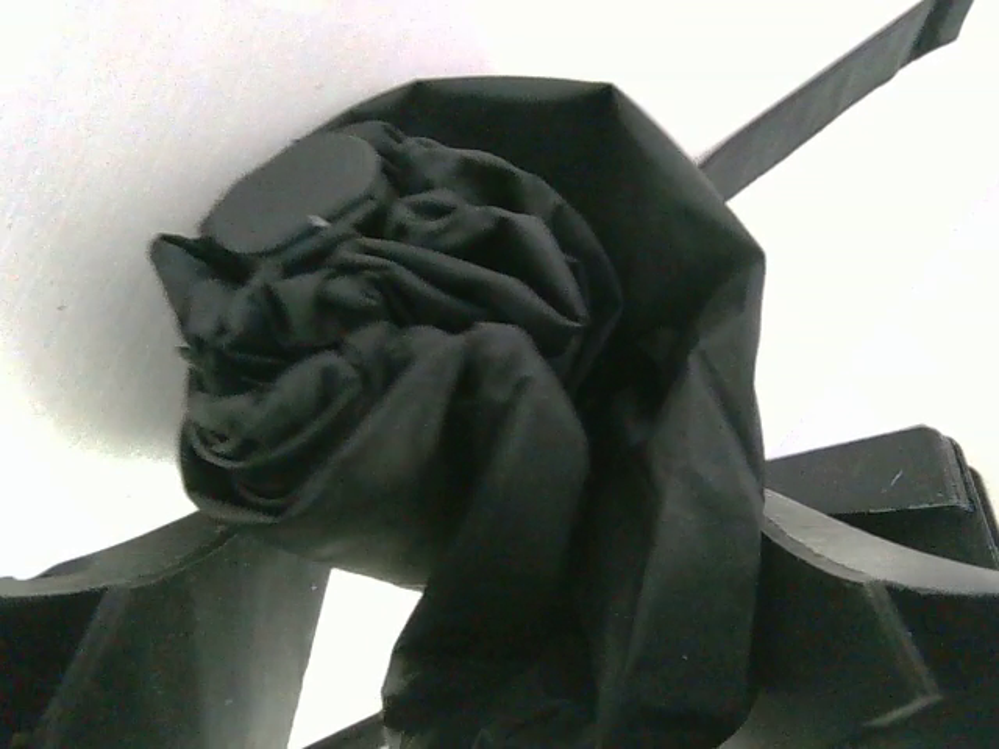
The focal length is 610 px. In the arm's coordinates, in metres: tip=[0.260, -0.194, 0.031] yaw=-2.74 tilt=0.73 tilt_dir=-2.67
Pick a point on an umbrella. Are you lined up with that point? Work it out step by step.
Umbrella: at (470, 392)
Where the gripper would land if lowered straight down: (426, 384)
Offset right in the picture ≈ -0.024 m (measured parallel to the ground, though from here the point appears right of the landing spot)
Offset up in the picture ≈ 0.060 m
Picture right, in the arm's axes = (cos(yaw), sin(yaw)) = (cos(-2.74), sin(-2.74)) = (-0.920, -0.391)
Picture up, in the arm's axes = (-sin(yaw), cos(yaw)) = (0.391, -0.920)
Move = offset right × picture right + offset up × picture up = -0.024 × (-0.920, -0.391) + 0.060 × (0.391, -0.920) = (0.046, -0.046) m
Target = tip + move = (0.260, -0.194) + (0.046, -0.046) = (0.306, -0.240) m
Distance to move = √(0.046² + (-0.046)²) = 0.065 m
Lined up (within 0.02 m)? 0.065 ≥ 0.02, so no
